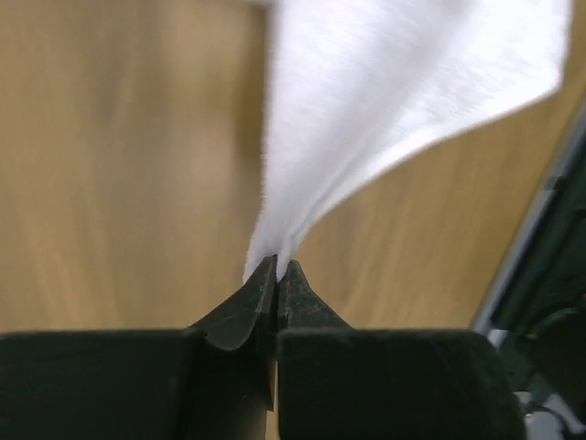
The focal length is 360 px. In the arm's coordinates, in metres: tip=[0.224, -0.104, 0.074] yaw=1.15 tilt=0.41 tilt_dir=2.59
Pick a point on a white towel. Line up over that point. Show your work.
White towel: pixel (375, 80)
Going straight down, the gripper lands at: (279, 202)
Error right in the picture ≈ 0.047 m
Error up in the picture ≈ 0.066 m
Picture right, in the arm's axes = (cos(yaw), sin(yaw)) = (cos(1.15), sin(1.15)) = (0.408, 0.913)
Picture up, in the arm's axes = (-sin(yaw), cos(yaw)) = (-0.913, 0.408)
Move = error right × picture right + error up × picture up = 0.047 × (0.408, 0.913) + 0.066 × (-0.913, 0.408) = (-0.041, 0.070) m
Goal = tip + move = (0.224, -0.104) + (-0.041, 0.070) = (0.183, -0.034) m
Length of the move = √((-0.041)² + 0.070²) = 0.081 m
Lined up already (within 0.02 m)? 0.081 ≥ 0.02, so no
